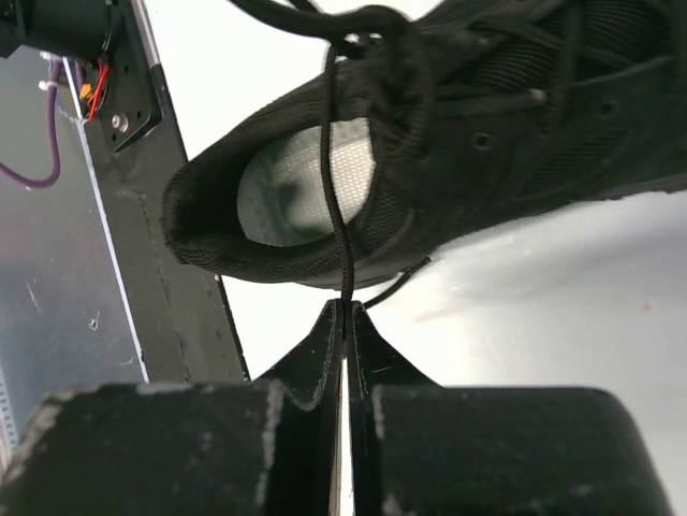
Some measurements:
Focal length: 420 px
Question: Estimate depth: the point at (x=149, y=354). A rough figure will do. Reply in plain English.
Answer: From the lens, the point at (x=149, y=354) is about 366 mm away.

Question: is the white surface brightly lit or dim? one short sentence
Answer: the white surface is brightly lit.

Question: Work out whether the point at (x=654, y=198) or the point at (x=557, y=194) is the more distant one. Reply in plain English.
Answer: In this photo, of the point at (x=654, y=198) and the point at (x=557, y=194), the more distant one is the point at (x=654, y=198).

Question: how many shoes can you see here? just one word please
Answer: one

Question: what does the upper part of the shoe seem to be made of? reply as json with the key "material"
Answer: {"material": "mesh fabric"}

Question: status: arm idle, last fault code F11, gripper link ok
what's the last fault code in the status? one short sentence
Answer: the last fault code is F11.

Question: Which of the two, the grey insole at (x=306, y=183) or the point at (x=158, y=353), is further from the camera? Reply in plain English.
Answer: Comparing the grey insole at (x=306, y=183) with the point at (x=158, y=353), the object at greater depth is the point at (x=158, y=353).

